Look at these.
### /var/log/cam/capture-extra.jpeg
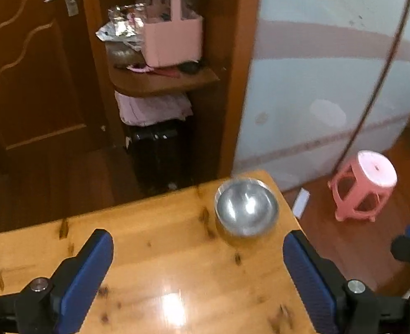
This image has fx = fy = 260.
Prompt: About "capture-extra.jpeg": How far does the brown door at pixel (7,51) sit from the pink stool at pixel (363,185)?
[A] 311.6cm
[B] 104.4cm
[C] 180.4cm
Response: [C] 180.4cm

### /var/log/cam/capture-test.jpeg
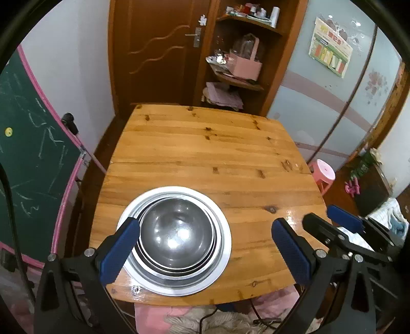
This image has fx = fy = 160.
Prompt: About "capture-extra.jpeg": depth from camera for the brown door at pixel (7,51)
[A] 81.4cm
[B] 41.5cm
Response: [A] 81.4cm

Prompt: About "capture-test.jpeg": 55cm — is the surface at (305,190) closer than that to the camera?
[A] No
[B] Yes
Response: [B] Yes

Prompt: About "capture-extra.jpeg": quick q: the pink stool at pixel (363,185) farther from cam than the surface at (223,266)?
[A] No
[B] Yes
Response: [B] Yes

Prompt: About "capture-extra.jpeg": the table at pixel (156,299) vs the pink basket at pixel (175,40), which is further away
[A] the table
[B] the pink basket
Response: [B] the pink basket

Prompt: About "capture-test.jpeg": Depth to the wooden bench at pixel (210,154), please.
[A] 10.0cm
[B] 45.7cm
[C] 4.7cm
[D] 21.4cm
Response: [B] 45.7cm

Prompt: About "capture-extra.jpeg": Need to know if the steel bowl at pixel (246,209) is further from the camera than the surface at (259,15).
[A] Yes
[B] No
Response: [B] No

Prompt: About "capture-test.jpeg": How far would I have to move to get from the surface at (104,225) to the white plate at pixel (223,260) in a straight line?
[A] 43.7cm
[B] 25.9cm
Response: [B] 25.9cm

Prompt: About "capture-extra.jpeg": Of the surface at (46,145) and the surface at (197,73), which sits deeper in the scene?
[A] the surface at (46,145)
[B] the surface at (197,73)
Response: [A] the surface at (46,145)

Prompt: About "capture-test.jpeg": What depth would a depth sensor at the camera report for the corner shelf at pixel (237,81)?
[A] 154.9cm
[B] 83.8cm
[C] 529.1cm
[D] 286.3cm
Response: [B] 83.8cm

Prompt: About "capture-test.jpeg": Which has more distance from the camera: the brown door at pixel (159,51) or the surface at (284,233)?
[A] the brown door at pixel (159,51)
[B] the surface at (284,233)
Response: [A] the brown door at pixel (159,51)

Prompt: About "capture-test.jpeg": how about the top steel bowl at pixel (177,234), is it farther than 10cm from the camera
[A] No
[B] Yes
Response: [B] Yes

